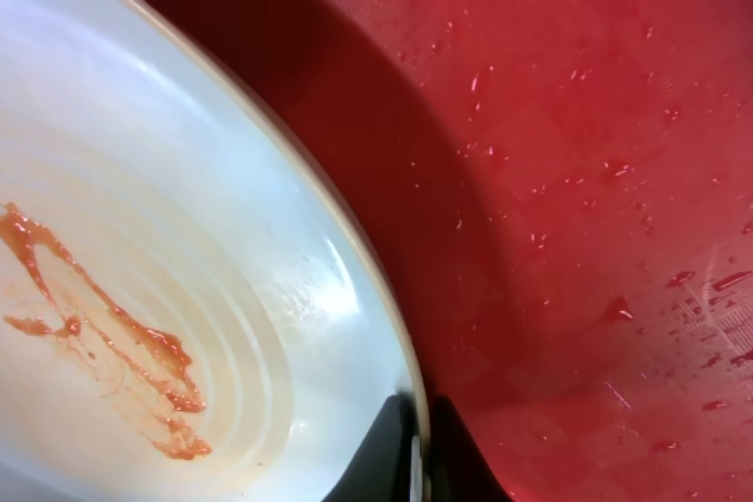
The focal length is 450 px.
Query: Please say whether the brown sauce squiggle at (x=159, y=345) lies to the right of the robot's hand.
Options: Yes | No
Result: No
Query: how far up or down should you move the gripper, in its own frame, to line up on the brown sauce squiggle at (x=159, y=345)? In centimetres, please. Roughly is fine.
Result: Up: 1 cm
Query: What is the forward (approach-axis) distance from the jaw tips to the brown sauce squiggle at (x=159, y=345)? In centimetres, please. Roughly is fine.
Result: 1 cm
